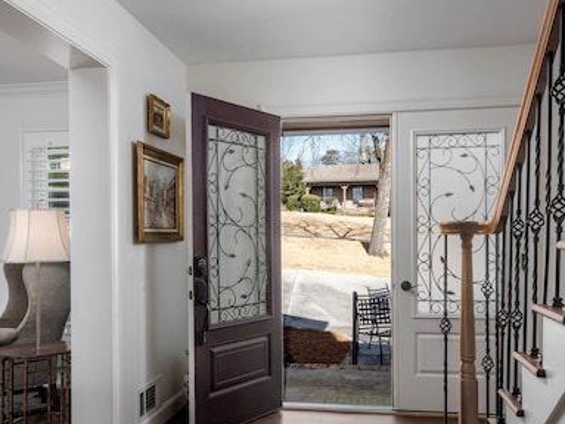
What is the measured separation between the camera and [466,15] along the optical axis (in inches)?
128

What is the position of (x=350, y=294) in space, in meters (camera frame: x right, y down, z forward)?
(0.95, 1.16, 7.05)

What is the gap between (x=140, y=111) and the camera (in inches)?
129

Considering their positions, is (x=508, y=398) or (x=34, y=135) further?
(x=34, y=135)

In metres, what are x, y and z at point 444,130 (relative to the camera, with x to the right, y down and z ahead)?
(1.19, -0.59, 3.79)

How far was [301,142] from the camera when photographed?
25.2 feet

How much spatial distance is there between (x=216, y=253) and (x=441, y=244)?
1661 millimetres

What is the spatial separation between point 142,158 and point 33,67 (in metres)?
1.55

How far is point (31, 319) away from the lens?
342 cm

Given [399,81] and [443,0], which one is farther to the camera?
[399,81]

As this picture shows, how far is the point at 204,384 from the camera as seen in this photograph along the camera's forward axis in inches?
125

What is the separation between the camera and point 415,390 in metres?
3.68

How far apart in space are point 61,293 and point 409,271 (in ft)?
8.14

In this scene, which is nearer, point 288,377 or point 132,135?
point 132,135

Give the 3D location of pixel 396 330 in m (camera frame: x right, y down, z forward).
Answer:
(0.84, 0.88, 3.73)

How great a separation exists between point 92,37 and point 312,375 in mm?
3593

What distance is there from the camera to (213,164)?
3.45 meters

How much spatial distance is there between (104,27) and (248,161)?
4.16 feet

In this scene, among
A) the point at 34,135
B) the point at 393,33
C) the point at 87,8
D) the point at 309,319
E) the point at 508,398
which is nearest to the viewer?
the point at 508,398

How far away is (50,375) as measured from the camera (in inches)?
137

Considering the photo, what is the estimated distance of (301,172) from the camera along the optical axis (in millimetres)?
7852

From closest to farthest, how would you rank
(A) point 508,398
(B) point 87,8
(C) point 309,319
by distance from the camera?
(A) point 508,398, (B) point 87,8, (C) point 309,319

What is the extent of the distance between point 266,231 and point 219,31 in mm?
1386
